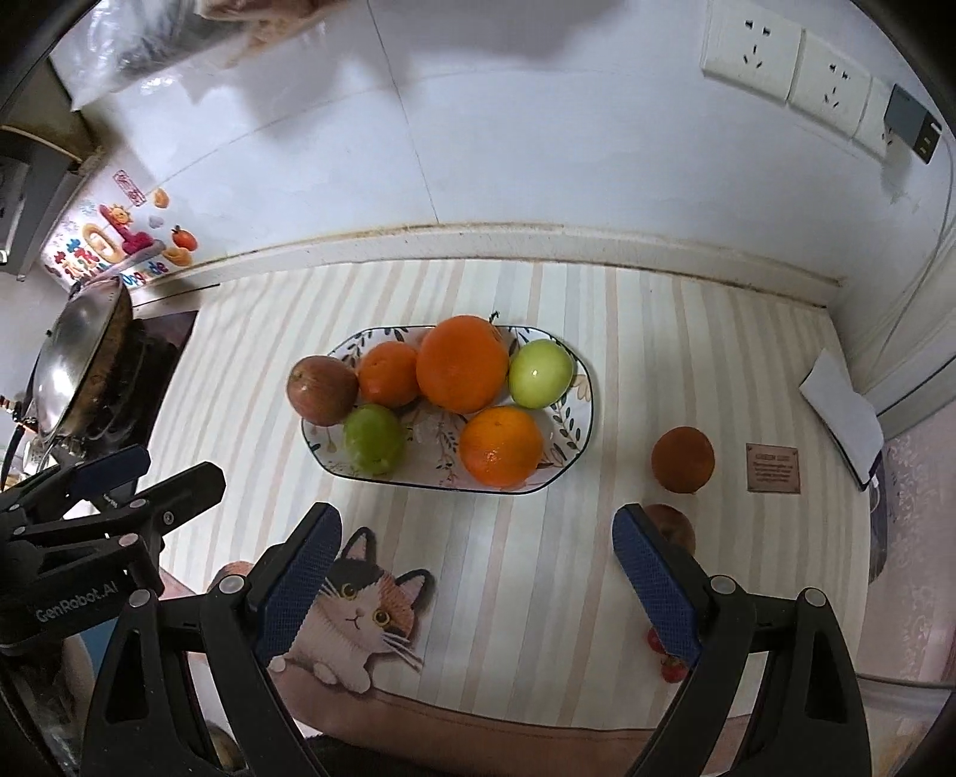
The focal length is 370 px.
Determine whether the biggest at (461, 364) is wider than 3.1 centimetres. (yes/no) Yes
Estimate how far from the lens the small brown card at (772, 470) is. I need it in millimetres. 272
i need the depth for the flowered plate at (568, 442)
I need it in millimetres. 301
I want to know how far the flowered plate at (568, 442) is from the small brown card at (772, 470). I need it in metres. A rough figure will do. 0.22
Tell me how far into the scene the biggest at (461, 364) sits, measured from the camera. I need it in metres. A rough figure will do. 0.28
